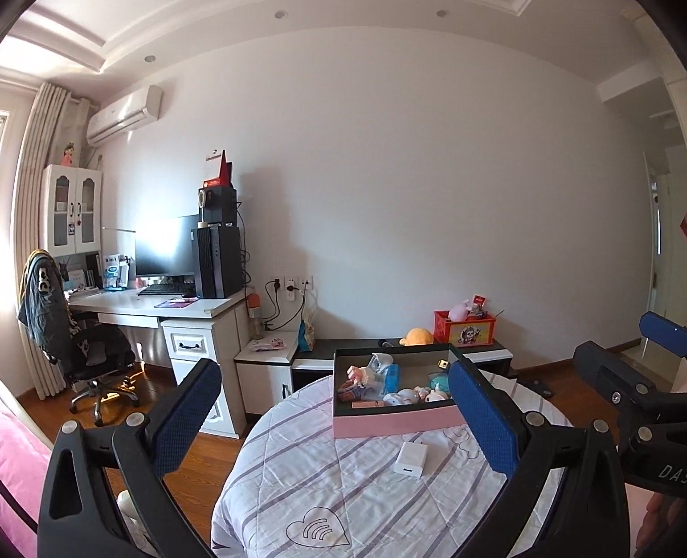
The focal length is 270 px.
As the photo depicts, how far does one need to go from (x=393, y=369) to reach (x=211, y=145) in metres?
1.732

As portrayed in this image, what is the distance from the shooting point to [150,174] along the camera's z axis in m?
1.533

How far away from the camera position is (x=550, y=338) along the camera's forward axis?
1.607m

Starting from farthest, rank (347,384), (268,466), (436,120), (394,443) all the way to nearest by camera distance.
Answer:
(436,120) → (347,384) → (394,443) → (268,466)

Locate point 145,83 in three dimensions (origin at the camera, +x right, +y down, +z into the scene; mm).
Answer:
(-1666, -1688, 1422)

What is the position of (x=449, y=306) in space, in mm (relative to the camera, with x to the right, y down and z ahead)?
(649, 168, 1590)

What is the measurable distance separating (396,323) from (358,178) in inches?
34.78

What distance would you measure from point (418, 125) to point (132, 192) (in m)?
2.075

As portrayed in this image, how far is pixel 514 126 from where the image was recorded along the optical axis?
1.421 meters

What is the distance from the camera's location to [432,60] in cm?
137.2

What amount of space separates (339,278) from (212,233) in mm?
747

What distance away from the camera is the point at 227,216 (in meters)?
1.349

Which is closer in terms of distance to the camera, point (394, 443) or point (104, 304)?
point (394, 443)

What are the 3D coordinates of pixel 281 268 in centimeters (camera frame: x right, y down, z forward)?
(-36.4, -6.3, 158.4)

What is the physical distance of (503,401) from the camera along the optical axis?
7.5cm

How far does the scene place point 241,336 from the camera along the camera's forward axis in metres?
1.375

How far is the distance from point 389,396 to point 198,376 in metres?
0.388

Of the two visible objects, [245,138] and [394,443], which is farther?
[245,138]

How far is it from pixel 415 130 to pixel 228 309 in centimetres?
147.9

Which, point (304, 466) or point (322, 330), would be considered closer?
point (304, 466)

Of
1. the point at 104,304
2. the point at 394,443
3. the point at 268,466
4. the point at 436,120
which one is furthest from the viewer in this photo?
the point at 436,120

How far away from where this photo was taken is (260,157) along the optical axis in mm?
1505

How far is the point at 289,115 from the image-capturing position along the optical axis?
146.5 cm
